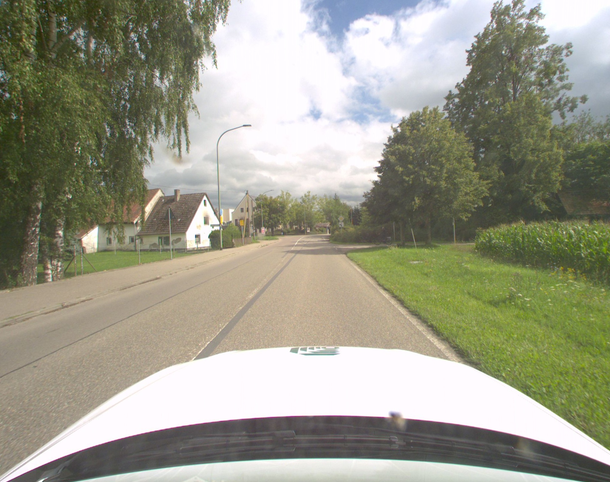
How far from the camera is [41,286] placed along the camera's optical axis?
909 cm

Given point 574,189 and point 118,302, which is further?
point 574,189

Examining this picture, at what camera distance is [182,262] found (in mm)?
15515

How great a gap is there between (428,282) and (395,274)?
1.66m

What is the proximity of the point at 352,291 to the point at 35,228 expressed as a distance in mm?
9395

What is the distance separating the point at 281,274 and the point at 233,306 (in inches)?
196

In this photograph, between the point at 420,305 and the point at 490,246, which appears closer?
the point at 420,305

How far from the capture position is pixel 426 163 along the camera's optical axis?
2018 centimetres

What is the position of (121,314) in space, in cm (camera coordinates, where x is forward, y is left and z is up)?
(610, 363, -143)

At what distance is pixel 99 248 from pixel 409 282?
43.0 m

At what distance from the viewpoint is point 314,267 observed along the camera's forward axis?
13.0m

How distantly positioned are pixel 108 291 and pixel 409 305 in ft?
25.3

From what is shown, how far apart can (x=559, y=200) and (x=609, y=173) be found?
4194mm

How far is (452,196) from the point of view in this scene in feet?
64.9

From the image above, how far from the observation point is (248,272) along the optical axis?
12124 millimetres

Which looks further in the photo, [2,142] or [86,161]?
[86,161]

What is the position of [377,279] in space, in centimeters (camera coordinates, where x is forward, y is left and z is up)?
(922, -220, -116)

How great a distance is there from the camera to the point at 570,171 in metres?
28.9

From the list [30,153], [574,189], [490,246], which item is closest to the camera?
[30,153]

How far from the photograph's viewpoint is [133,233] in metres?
39.0

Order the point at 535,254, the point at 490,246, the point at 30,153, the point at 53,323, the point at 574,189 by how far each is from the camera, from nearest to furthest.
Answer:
the point at 53,323 < the point at 30,153 < the point at 535,254 < the point at 490,246 < the point at 574,189

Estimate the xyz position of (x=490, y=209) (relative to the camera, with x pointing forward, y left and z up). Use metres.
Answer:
(33.53, -20.86, 3.44)

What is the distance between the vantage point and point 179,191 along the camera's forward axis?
41.3m
